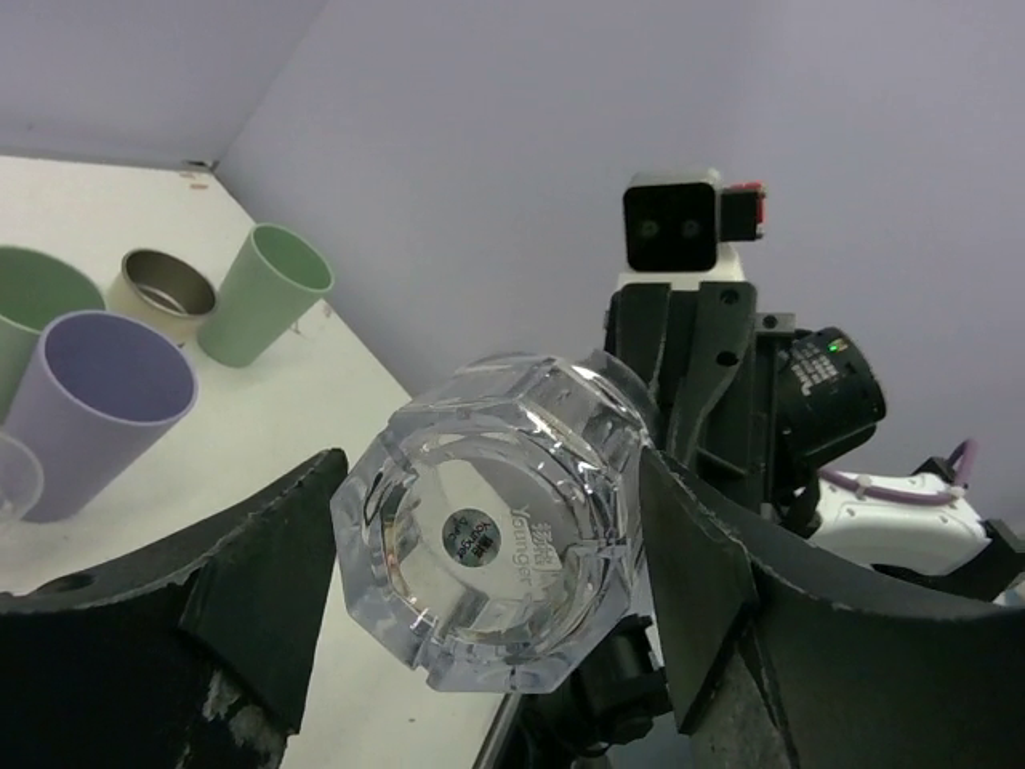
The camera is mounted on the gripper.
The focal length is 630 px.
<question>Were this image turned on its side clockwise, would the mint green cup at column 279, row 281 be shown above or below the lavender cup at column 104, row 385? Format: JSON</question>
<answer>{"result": "below"}</answer>
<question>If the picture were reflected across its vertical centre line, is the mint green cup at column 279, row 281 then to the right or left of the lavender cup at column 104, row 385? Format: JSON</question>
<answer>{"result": "left"}</answer>
